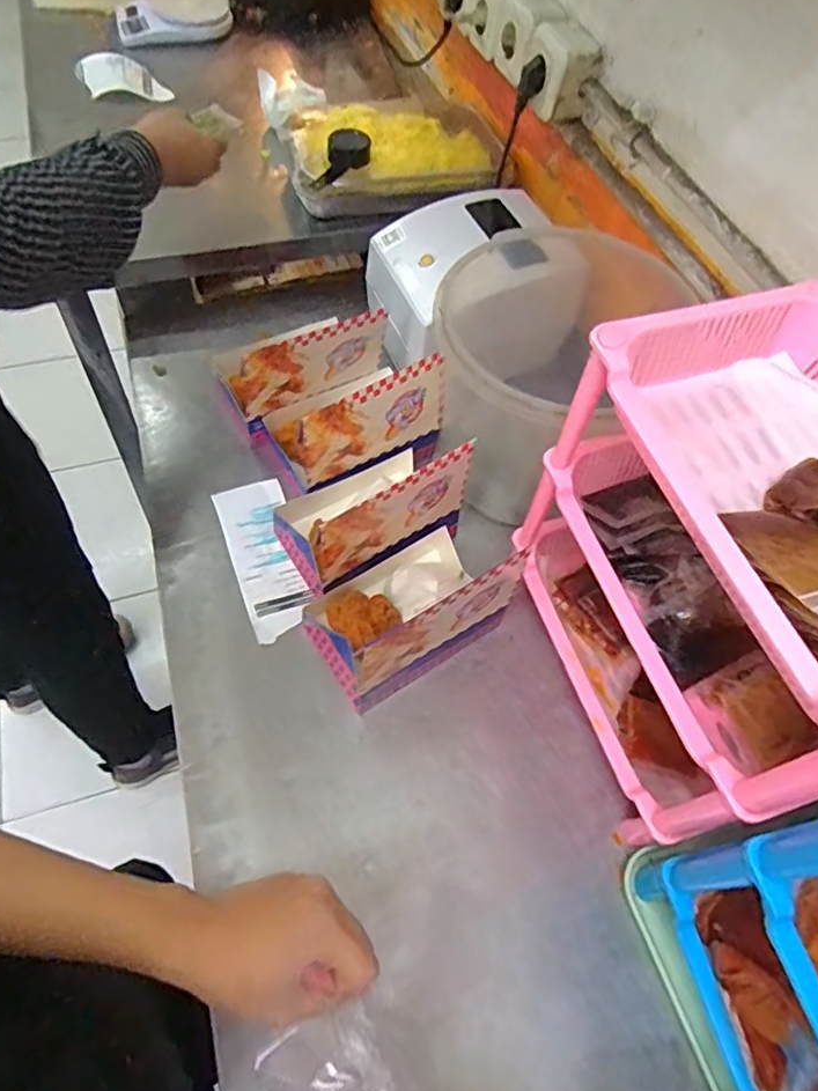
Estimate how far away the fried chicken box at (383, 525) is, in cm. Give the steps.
Edges: (281, 545), (473, 449)
True size ≈ 21.8 cm
Apparent size = √((473 − 281)² + (545 − 449)²) = 215 px
Focal length ≈ 650 px
Depth = focal length × true size ÷ apparent size = 650 × 21.8 ÷ 215 = 65.9 cm
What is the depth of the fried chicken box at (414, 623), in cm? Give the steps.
Edges: (331, 673), (516, 551)
True size ≈ 20.7 cm
Apparent size = √((516 − 331)² + (673 − 551)²) = 222 px
Depth = focal length × true size ÷ apparent size = 650 × 20.7 ÷ 222 = 60.6 cm
